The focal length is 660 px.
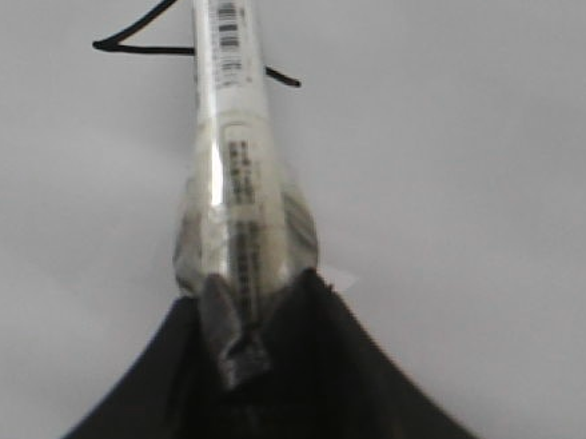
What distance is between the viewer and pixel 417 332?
0.23 meters

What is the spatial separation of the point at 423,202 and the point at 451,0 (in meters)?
0.06

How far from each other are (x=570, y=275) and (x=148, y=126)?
0.14 m

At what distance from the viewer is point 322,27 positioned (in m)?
0.18

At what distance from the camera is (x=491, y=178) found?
0.637 feet

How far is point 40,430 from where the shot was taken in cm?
31.3

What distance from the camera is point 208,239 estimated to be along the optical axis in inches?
4.50

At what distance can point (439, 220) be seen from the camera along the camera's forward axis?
0.20 meters

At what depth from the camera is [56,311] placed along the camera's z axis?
0.27 m

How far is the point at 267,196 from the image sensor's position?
117 millimetres

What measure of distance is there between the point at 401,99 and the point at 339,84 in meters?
0.02

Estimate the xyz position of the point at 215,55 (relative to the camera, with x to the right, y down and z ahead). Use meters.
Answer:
(-0.015, -0.032, 0.127)

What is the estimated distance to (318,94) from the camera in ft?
0.64

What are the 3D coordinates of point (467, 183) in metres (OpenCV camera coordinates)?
(0.051, -0.011, 0.197)

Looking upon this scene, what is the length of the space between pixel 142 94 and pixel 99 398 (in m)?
0.15

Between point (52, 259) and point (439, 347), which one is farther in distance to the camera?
point (52, 259)

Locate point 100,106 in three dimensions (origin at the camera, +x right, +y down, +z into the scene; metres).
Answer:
(-0.065, -0.038, 0.216)

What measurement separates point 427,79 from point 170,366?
0.12 metres

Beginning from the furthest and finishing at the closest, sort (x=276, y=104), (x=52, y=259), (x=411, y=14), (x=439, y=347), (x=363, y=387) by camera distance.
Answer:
(x=52, y=259), (x=439, y=347), (x=276, y=104), (x=411, y=14), (x=363, y=387)

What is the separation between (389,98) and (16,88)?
12.8cm

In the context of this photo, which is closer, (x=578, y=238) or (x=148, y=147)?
(x=578, y=238)

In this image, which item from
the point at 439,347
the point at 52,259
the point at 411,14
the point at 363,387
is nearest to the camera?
the point at 363,387
